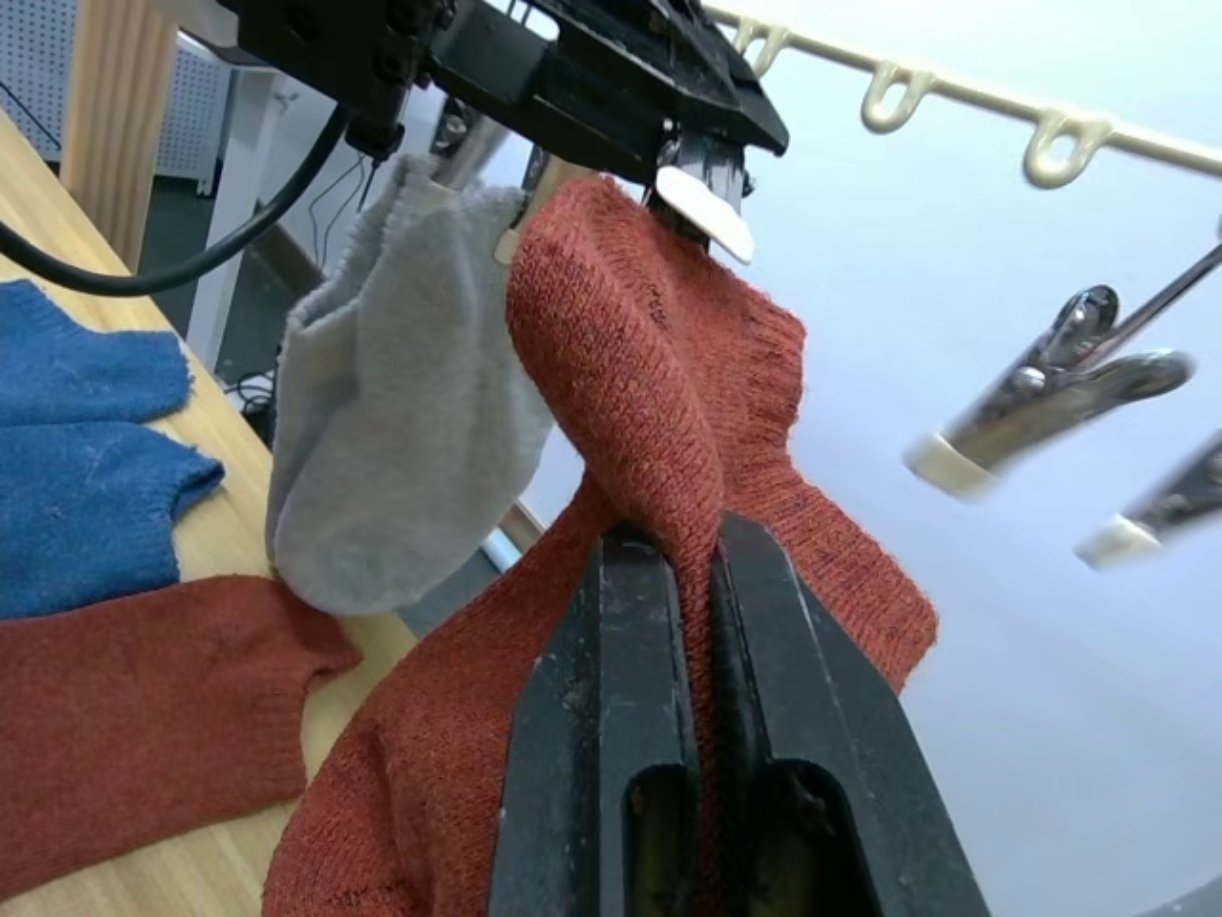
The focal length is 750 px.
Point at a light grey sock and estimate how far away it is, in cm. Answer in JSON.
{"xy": [422, 459], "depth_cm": 23.1}
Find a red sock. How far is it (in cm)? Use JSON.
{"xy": [149, 707], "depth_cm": 22.1}
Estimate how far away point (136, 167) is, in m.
0.445
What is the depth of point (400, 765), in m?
0.091
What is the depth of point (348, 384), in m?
0.217
